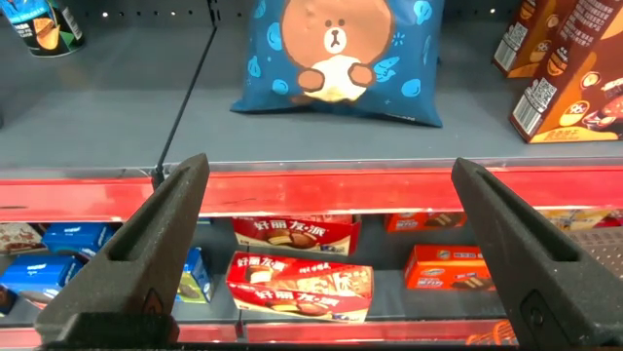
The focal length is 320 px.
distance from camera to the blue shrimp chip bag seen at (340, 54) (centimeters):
26
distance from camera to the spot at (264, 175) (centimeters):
28
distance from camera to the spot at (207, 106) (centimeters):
33
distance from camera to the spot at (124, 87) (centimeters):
35
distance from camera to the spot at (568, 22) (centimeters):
25
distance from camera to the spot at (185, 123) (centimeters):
31
